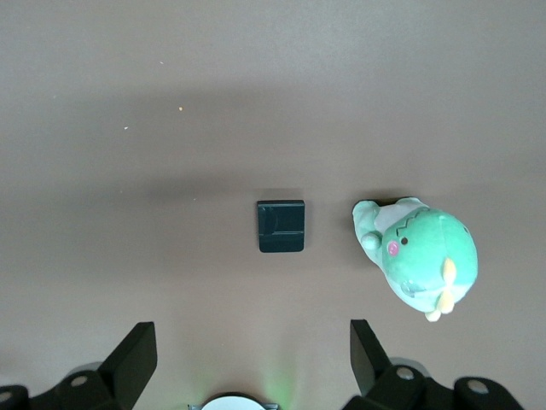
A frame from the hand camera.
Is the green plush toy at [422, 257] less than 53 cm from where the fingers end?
yes
